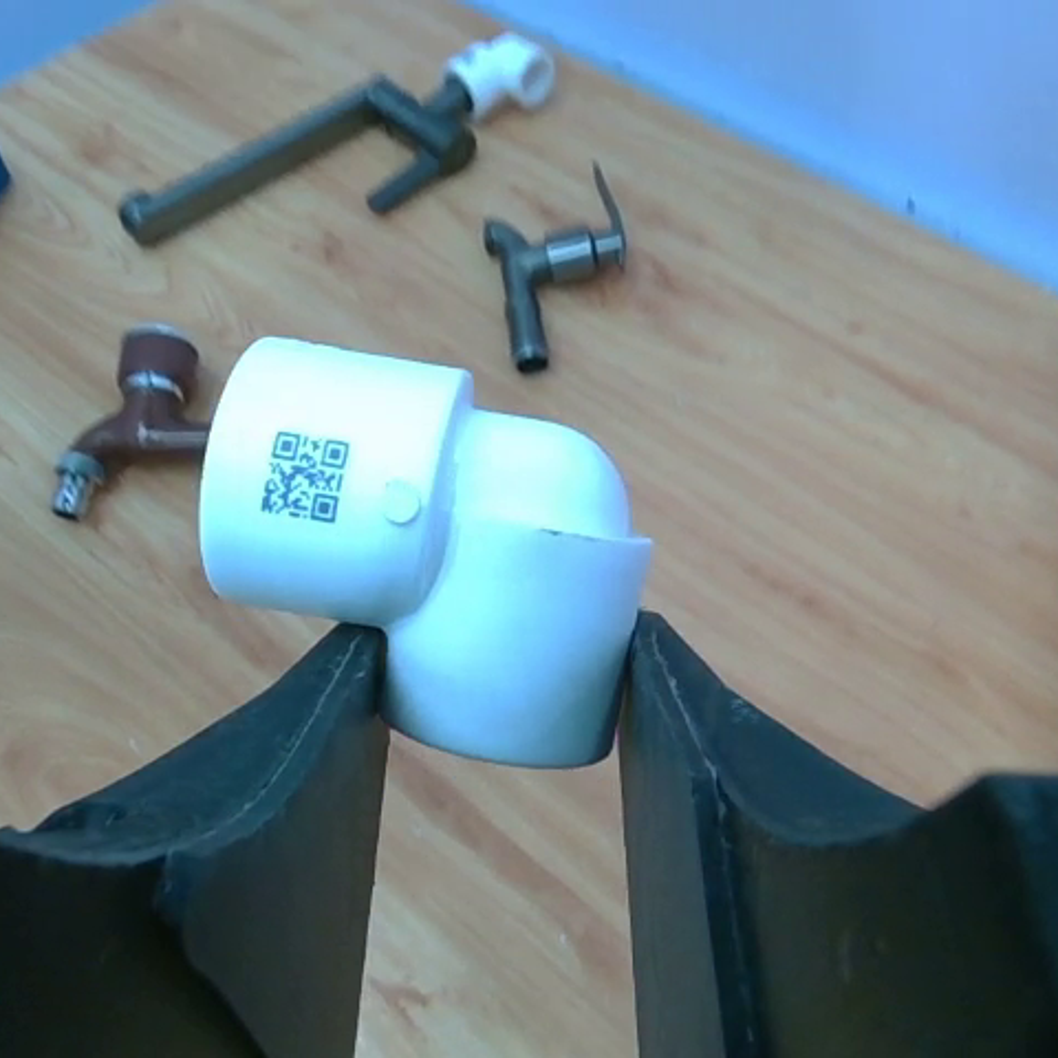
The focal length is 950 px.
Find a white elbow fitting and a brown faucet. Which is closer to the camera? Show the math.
White elbow fitting: pixel (415, 516), depth ≈ 11.4 cm
Brown faucet: pixel (148, 430), depth ≈ 45.7 cm
Comparison: 11.4 < 45.7
Closer: white elbow fitting
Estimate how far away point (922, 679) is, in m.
0.411
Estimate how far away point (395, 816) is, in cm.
38.1
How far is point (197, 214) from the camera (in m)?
0.560
